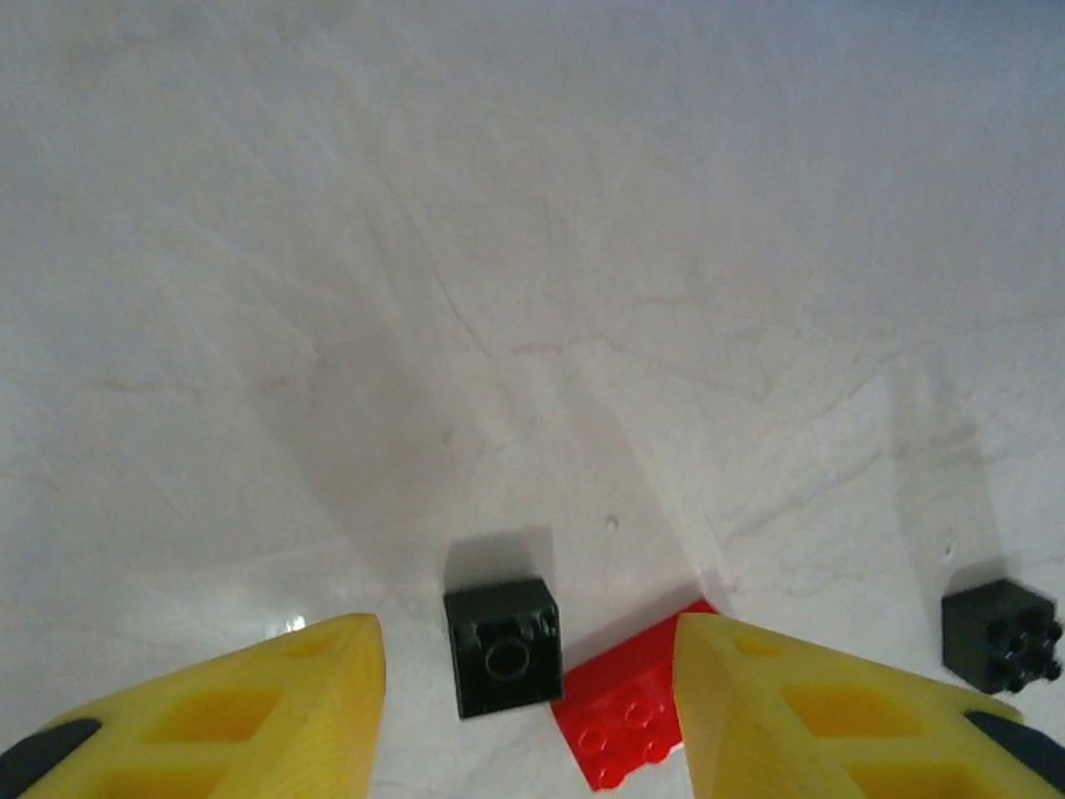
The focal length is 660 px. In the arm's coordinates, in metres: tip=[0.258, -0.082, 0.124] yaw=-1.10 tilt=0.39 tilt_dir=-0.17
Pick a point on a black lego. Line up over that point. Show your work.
Black lego: pixel (501, 648)
Spot straight below the gripper: (440, 468)
Gap right in the picture ≈ 0.014 m
Gap up in the picture ≈ -0.050 m
Picture right, in the arm's axes = (cos(yaw), sin(yaw)) = (cos(-1.10), sin(-1.10)) = (0.454, -0.891)
Picture up, in the arm's axes = (-sin(yaw), cos(yaw)) = (0.891, 0.454)
Move = gap right * picture right + gap up * picture up = 0.014 * (0.454, -0.891) + (-0.050) * (0.891, 0.454) = (-0.038, -0.035) m
New position = tip + move = (0.258, -0.082) + (-0.038, -0.035) = (0.220, -0.117) m
Length of the move = sqrt((-0.038)^2 + (-0.035)^2) = 0.052 m
Lined up already (within 0.02 m)? 0.052 >= 0.02, so no
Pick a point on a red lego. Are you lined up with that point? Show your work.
Red lego: pixel (631, 726)
Spot straight below the gripper: (440, 468)
Gap right in the picture ≈ 0.055 m
Gap up in the picture ≈ -0.083 m
Picture right, in the arm's axes = (cos(yaw), sin(yaw)) = (cos(-1.10), sin(-1.10)) = (0.454, -0.891)
Picture up, in the arm's axes = (-sin(yaw), cos(yaw)) = (0.891, 0.454)
Move = gap right * picture right + gap up * picture up = 0.055 * (0.454, -0.891) + (-0.083) * (0.891, 0.454) = (-0.049, -0.087) m
New position = tip + move = (0.258, -0.082) + (-0.049, -0.087) = (0.209, -0.169) m
Length of the move = sqrt((-0.049)^2 + (-0.087)^2) = 0.100 m
Lined up (within 0.02 m)? 0.100 >= 0.02, so no
